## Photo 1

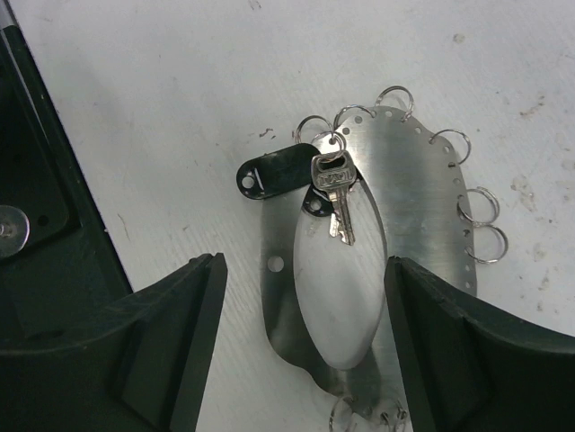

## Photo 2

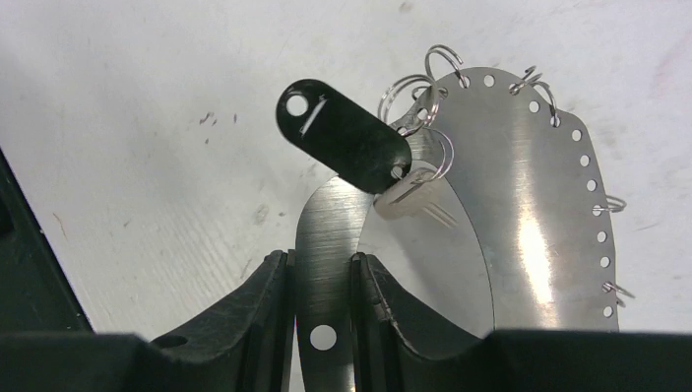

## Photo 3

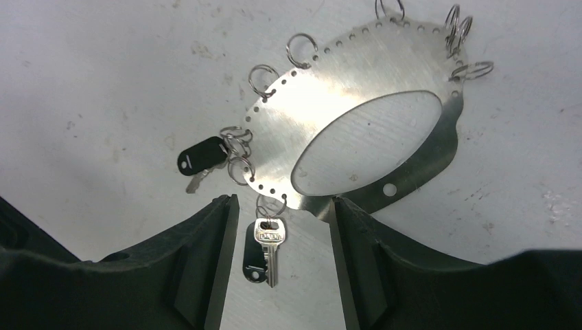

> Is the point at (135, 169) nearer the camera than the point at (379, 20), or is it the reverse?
the point at (379, 20)
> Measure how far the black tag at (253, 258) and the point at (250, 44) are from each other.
around 166 mm
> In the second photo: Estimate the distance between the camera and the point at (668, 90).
around 249 mm
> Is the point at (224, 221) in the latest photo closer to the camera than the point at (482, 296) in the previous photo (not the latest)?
yes
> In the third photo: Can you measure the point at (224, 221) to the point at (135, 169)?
around 177 mm
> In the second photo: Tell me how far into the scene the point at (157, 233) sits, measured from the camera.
around 228 mm
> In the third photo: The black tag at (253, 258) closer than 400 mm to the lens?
yes
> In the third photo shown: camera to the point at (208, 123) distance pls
around 242 mm
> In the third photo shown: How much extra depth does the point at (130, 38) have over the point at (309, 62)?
around 42 mm
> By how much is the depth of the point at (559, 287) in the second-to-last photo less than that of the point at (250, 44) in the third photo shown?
77 mm
